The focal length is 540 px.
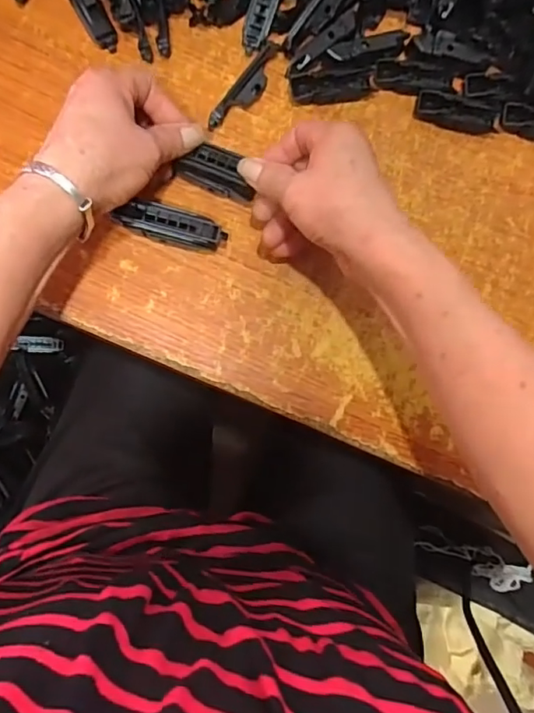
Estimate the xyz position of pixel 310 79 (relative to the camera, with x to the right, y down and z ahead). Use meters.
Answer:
(0.032, -0.212, 0.409)

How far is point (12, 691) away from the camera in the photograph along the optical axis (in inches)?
7.79

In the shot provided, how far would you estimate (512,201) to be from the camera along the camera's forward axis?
437 mm

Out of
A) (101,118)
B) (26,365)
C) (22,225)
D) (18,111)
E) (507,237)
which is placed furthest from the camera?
(26,365)

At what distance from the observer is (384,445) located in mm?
397

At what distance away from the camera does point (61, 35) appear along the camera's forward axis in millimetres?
389

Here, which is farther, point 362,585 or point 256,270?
point 362,585

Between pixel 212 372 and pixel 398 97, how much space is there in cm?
26.5

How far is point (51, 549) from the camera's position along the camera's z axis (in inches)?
16.28

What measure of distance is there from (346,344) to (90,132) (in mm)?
225

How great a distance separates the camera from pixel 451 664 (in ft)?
2.62

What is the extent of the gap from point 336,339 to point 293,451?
0.443 ft

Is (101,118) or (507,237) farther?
(507,237)

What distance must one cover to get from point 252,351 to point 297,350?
34mm

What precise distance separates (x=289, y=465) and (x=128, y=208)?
0.26m

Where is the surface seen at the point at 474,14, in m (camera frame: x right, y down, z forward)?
(0.156, -0.259, 0.413)

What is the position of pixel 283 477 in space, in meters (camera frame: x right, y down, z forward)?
(0.014, 0.108, 0.487)

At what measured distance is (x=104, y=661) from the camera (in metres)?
0.22

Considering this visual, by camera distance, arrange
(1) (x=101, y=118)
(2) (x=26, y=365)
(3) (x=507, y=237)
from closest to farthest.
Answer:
(1) (x=101, y=118)
(3) (x=507, y=237)
(2) (x=26, y=365)

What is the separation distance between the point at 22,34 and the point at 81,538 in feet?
1.27

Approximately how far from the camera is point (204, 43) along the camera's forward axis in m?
0.41

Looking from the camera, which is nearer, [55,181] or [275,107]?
[55,181]

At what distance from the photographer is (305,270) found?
401mm
